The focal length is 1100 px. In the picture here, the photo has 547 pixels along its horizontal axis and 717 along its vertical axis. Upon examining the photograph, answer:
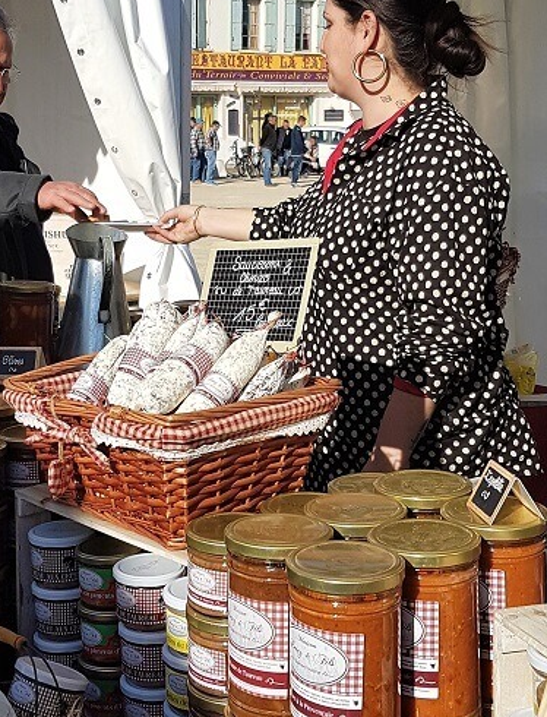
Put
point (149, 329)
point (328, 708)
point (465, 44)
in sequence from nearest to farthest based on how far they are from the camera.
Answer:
point (328, 708)
point (149, 329)
point (465, 44)

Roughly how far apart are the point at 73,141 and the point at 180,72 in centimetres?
86

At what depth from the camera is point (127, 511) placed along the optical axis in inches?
66.5

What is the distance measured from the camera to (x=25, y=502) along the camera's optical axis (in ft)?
6.11

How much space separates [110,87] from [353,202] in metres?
3.27

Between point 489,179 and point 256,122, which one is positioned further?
point 256,122

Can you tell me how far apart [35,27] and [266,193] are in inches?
855

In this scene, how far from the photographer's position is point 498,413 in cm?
216

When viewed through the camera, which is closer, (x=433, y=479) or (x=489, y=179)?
(x=433, y=479)

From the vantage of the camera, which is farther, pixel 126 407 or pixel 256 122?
pixel 256 122

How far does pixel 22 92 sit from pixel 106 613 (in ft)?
17.1

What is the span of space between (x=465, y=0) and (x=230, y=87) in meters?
41.9

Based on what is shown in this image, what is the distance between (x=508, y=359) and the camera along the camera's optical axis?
137 inches

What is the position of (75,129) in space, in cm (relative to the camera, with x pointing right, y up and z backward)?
(-108, 124, -605)

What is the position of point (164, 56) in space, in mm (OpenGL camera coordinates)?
(-512, 1412, -5253)

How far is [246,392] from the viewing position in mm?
1744

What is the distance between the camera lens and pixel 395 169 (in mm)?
2079

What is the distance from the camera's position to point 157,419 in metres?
1.56

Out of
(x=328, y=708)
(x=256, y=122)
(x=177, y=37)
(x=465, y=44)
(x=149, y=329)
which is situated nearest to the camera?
(x=328, y=708)

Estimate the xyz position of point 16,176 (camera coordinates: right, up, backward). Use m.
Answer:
(-0.68, 0.48, -2.95)

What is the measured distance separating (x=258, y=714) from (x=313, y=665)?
0.18m

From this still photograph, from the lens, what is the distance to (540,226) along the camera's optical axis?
4167 millimetres

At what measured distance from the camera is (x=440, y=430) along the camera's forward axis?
2120 mm
